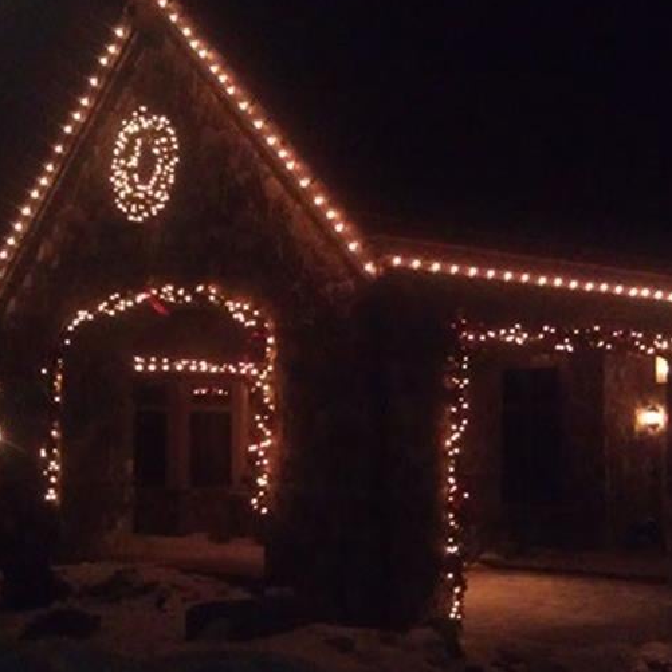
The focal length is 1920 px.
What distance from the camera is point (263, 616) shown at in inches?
631

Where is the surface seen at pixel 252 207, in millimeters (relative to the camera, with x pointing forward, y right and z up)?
(19222, -834, 1290)

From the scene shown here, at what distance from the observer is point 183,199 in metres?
20.1

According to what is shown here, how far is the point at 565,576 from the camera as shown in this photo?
23934 mm

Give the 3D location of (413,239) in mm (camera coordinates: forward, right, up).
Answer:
(17841, 723, 898)

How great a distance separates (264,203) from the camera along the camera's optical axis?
19.1 meters

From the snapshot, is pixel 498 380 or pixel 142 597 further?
pixel 498 380

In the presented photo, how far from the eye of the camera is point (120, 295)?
2107 centimetres

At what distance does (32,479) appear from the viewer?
2253cm

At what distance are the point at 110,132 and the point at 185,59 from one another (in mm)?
1634

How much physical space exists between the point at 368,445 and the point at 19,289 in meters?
6.07

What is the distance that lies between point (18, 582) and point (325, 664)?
4734 millimetres

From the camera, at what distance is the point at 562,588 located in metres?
22.5

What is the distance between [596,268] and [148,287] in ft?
15.6

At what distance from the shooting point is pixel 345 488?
18259 millimetres

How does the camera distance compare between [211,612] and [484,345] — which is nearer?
[211,612]

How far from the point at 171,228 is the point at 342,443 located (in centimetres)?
340

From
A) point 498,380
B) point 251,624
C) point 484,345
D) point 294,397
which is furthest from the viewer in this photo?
point 498,380

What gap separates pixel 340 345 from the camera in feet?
60.0

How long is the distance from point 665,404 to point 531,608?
4.61 m

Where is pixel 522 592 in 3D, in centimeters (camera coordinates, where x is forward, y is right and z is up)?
(2197, 214, -294)

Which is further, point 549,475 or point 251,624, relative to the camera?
point 549,475

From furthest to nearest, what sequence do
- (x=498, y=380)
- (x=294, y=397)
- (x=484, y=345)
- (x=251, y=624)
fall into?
(x=498, y=380), (x=484, y=345), (x=294, y=397), (x=251, y=624)
